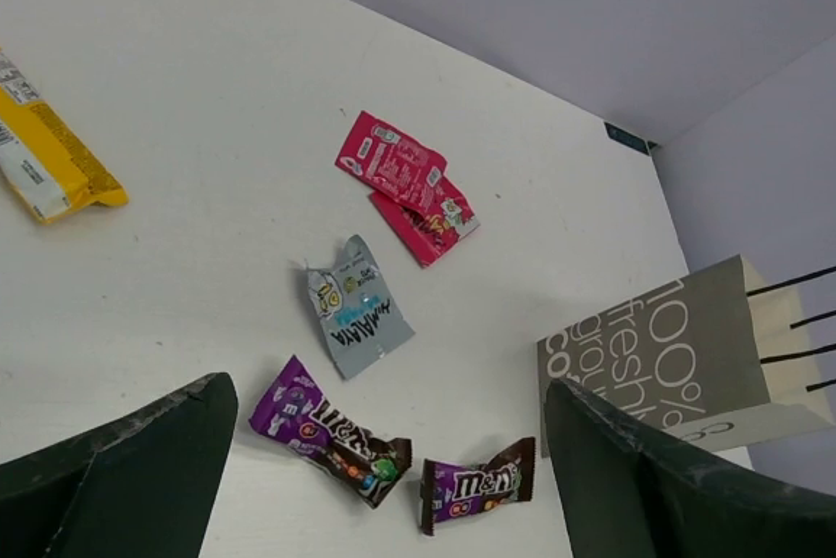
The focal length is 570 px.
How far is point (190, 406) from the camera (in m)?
0.122
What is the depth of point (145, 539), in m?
0.101
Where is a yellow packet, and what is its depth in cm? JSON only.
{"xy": [49, 167], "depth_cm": 37.2}
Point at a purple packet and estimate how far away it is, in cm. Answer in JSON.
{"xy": [294, 413], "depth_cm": 39.7}
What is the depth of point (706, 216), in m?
0.913
